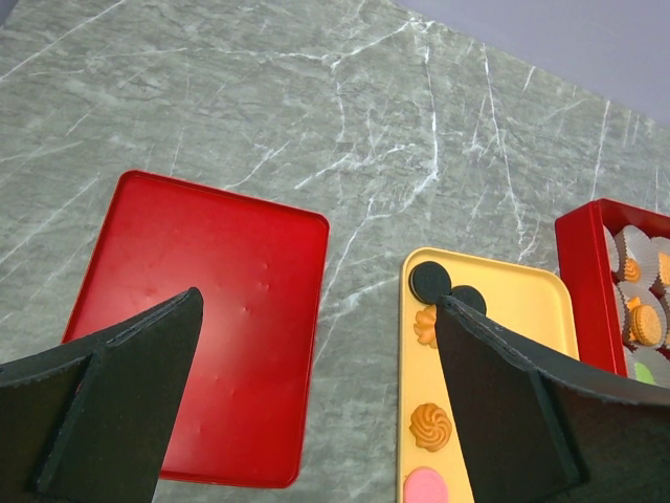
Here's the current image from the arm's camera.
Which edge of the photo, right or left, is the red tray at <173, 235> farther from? Right.
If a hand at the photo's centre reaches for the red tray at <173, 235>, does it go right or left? Left.
